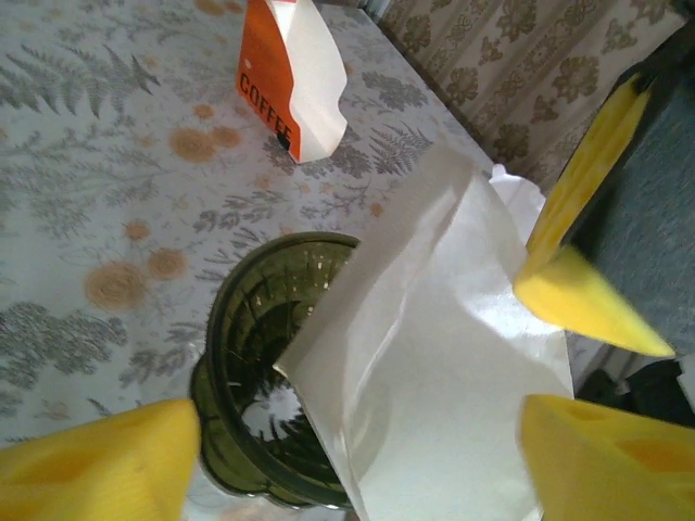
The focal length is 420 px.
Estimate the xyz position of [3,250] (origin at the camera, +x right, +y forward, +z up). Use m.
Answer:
(-0.242, 0.292, 0.008)

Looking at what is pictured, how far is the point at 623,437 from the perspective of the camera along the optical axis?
0.229 ft

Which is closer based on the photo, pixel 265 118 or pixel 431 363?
pixel 431 363

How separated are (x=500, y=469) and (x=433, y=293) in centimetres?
5.7

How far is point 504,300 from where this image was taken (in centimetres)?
13.2

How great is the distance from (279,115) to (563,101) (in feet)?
1.54

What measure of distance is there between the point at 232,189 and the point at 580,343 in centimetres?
45.0

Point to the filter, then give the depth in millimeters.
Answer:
(434,359), 128 millimeters

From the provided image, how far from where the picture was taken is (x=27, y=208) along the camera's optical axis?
12.35 inches

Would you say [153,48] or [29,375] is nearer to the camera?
[29,375]

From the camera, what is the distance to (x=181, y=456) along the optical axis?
3.29 inches

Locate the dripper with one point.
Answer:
(273,403)

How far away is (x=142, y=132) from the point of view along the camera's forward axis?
0.40 meters

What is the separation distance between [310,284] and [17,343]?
0.21 m

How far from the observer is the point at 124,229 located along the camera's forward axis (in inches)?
13.45

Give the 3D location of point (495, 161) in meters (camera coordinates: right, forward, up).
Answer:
(0.265, 0.773, 0.183)

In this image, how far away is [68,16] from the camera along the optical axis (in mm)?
435

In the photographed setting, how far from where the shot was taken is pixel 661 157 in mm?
78

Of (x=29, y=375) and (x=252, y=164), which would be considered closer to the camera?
(x=29, y=375)
